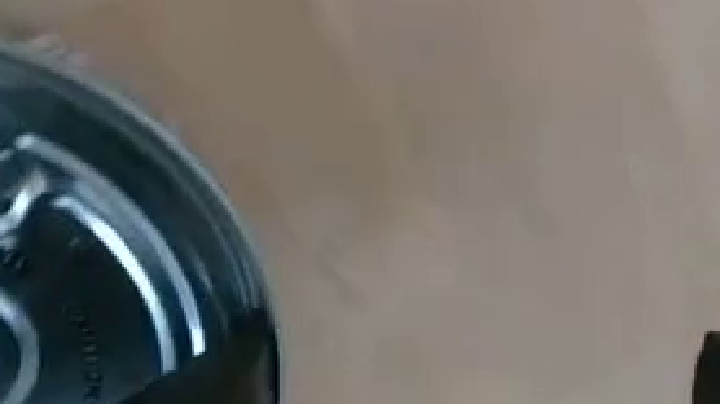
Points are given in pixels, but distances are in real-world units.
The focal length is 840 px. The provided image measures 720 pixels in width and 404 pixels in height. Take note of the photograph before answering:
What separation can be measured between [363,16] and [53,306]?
2.47 inches

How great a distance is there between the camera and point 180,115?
0.408 feet

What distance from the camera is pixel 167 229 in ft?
0.412

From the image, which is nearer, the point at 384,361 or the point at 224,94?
the point at 224,94

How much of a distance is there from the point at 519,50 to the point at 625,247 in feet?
0.140

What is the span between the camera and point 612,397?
0.527ft

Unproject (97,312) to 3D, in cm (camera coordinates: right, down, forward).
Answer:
(-3.9, 1.6, 12.6)

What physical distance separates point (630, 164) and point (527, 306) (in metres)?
0.031

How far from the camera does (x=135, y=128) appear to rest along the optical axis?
0.397ft

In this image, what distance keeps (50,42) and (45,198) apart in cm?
2.2

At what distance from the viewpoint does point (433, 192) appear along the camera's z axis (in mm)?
138

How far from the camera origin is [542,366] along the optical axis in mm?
154

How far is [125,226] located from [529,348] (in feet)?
0.245

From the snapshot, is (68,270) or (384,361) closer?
(68,270)

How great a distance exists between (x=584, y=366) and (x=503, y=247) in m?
0.031

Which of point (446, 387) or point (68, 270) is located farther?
point (446, 387)

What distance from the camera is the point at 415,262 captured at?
5.57 inches

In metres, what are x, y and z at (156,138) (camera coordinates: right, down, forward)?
(-0.029, -0.009, 0.123)

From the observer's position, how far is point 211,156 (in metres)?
0.127

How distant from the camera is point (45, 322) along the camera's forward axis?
0.410 feet

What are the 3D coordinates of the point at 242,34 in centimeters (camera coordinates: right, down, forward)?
(-1.7, -2.4, 12.4)
